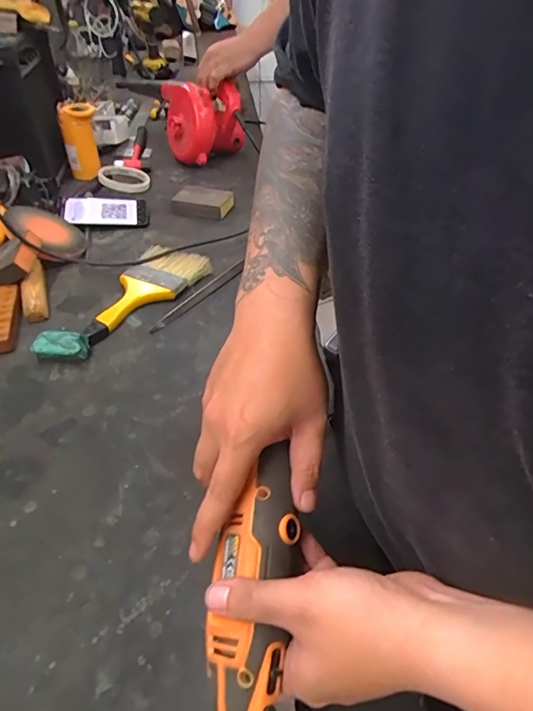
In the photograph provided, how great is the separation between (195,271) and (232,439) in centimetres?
46.1

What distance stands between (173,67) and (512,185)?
5.931ft

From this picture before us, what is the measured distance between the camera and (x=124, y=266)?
28.26 inches

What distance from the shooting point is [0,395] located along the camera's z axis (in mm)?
536

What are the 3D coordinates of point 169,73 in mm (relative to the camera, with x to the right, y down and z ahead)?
(-341, -988, 1563)

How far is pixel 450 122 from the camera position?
165mm

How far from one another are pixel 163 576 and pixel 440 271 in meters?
0.345

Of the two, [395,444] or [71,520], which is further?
[71,520]

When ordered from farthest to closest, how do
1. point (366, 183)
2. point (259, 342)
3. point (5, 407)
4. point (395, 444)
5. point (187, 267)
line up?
point (187, 267) → point (5, 407) → point (259, 342) → point (395, 444) → point (366, 183)

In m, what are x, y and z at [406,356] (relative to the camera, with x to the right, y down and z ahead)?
(0.067, 0.001, 0.213)

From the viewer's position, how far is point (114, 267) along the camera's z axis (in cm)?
71.7

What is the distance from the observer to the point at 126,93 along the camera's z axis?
1410 mm

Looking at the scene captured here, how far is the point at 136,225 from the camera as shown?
834 millimetres

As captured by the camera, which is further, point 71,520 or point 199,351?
point 199,351

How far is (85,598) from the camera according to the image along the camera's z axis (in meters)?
0.376

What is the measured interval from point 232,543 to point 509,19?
288 mm

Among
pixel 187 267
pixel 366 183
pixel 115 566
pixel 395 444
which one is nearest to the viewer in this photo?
pixel 366 183

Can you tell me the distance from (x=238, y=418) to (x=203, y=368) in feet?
0.963

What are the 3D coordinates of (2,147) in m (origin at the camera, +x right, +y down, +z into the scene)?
(-0.502, -0.396, 0.849)

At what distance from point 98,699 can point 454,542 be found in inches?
11.24

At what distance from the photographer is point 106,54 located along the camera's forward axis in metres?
1.487

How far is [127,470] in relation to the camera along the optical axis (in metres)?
0.463

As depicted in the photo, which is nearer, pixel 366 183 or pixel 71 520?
pixel 366 183
